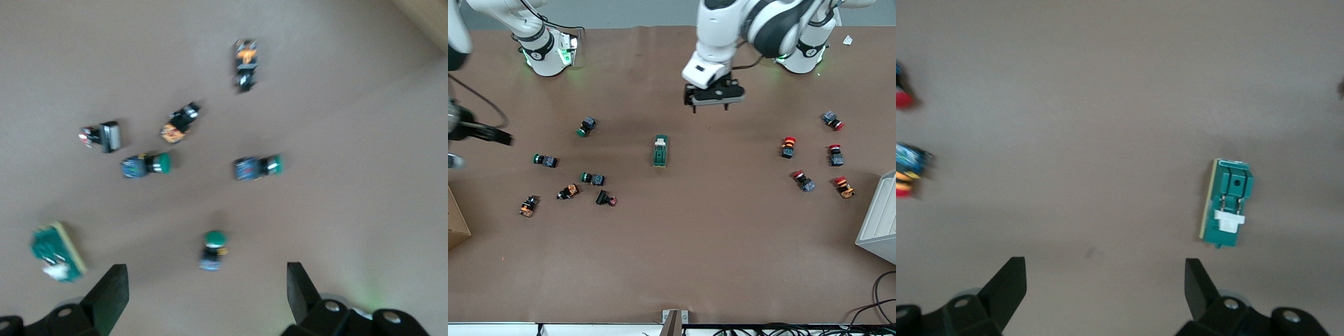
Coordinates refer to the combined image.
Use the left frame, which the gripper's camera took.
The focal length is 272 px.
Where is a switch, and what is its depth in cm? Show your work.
Location: (56, 253)
Edge pixels: (41, 228), (71, 281)
Size in the image = sqrt((71 - 41)**2 + (281 - 228)**2) = 61 px
True size ~ 12.2 cm
Distance from the camera = focal length * true size / size in the image = 272 * 12.2 / 61 = 54.4 cm
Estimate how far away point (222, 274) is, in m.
0.582
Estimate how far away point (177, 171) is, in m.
0.503
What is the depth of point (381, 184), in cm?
52.3
